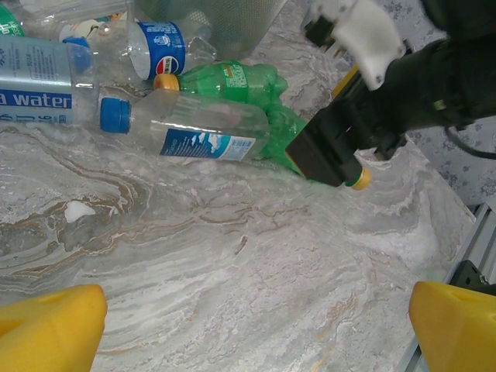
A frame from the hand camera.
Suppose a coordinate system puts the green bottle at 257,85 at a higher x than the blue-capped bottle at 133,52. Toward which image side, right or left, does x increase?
right

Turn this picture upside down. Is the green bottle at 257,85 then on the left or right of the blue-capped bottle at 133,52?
left

